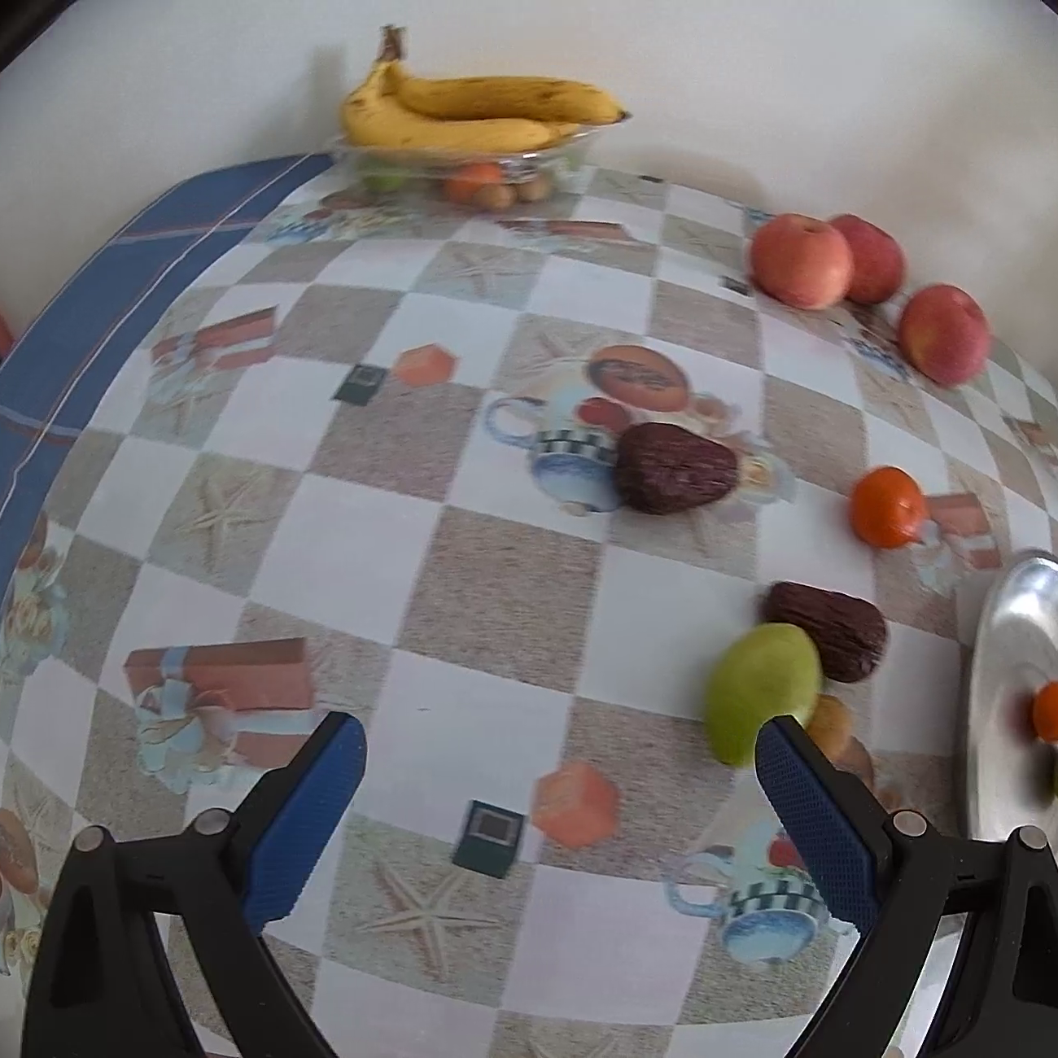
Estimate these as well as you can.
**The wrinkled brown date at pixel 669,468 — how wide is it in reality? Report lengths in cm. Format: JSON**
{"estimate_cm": 3.4}

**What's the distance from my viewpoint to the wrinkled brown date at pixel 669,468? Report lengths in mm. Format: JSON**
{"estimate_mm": 181}

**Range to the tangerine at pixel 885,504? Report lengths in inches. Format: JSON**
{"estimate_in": 7.4}

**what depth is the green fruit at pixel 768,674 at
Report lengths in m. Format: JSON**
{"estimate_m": 0.149}

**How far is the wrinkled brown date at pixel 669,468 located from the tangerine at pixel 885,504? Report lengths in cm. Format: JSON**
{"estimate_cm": 10.6}

